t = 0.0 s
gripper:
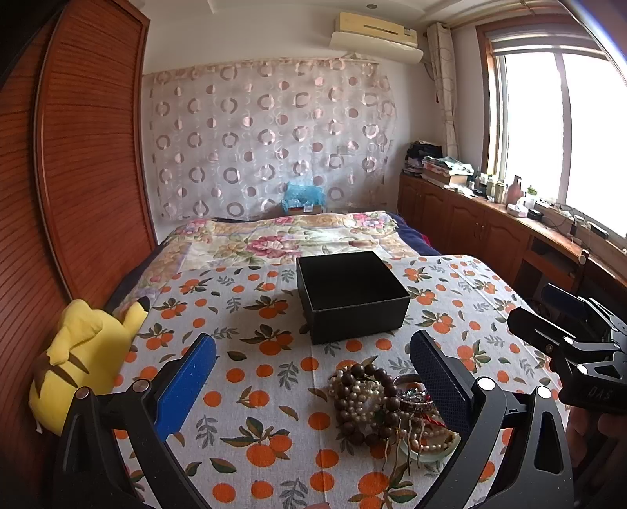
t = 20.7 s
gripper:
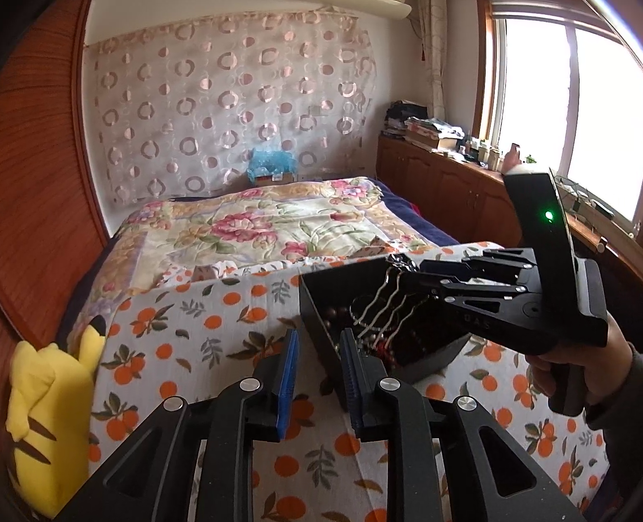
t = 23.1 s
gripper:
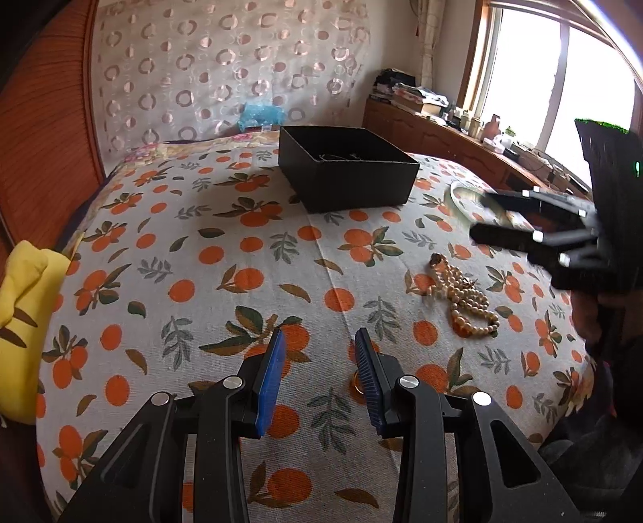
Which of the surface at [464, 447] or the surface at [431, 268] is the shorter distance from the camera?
surface at [464, 447]

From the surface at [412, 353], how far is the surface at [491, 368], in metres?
0.07

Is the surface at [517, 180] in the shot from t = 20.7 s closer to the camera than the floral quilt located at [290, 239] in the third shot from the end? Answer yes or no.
Yes.

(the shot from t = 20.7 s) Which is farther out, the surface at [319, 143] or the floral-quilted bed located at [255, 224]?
surface at [319, 143]

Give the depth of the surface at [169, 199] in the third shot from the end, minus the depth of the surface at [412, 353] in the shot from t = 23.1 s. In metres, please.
1.74

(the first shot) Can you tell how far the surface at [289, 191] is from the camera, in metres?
2.12

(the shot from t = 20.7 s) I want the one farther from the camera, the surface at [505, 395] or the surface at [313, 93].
surface at [313, 93]

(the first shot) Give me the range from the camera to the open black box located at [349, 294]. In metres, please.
0.37

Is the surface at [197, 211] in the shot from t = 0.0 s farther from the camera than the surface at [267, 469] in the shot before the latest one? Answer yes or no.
Yes.

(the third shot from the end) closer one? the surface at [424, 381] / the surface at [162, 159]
surface at [424, 381]

